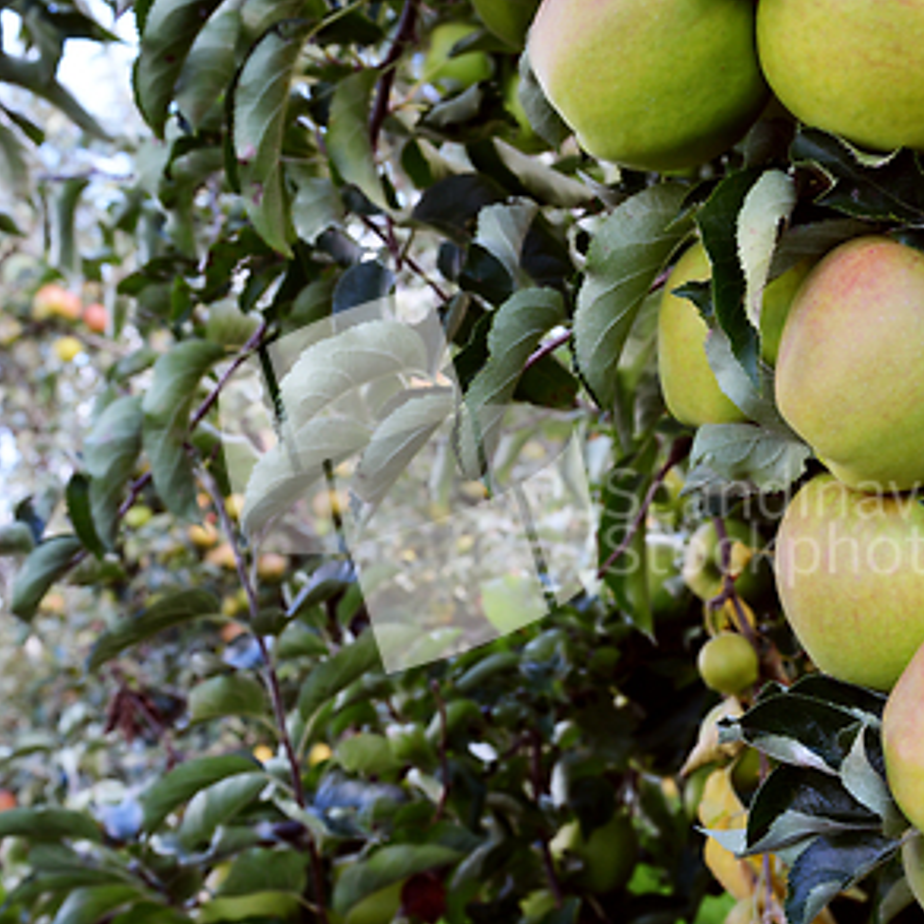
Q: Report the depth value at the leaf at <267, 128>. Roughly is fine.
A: 48 cm
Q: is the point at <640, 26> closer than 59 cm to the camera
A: Yes
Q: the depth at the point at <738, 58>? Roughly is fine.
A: 34 cm
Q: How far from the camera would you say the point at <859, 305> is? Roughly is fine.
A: 33 cm
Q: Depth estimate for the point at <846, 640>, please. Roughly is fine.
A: 35 cm
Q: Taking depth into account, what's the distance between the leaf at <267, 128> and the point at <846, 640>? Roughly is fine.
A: 29 cm
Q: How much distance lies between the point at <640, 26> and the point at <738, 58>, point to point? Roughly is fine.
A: 3 cm
